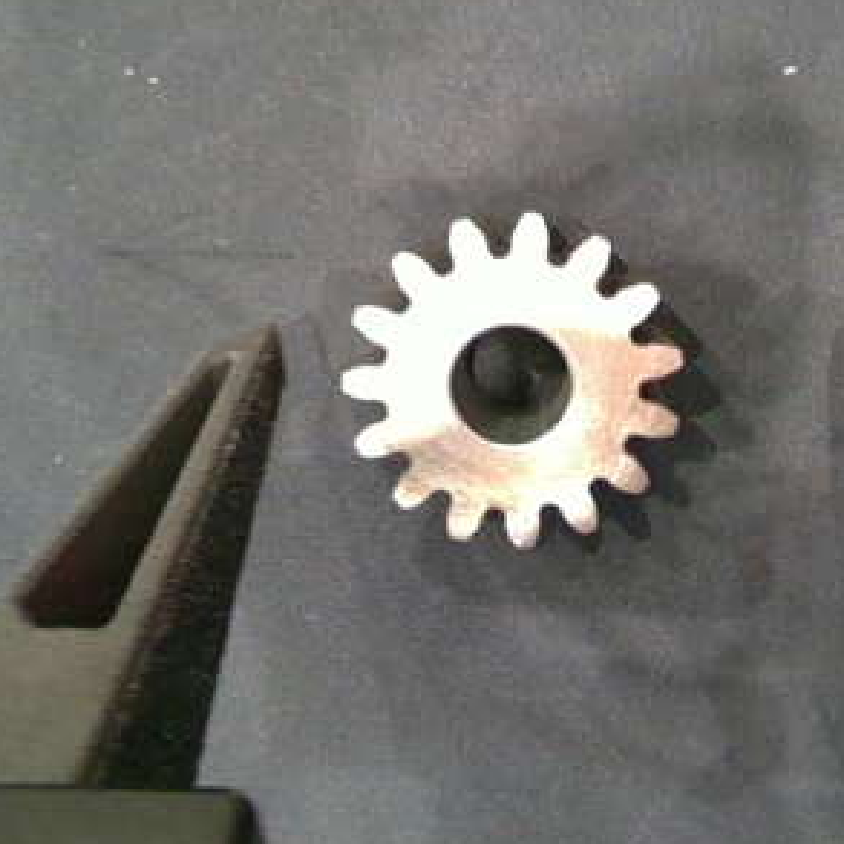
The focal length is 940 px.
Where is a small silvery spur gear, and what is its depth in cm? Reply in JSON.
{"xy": [505, 442], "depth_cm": 11.3}
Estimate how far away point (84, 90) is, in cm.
13.4
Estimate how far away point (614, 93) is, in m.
0.131
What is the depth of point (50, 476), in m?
0.146
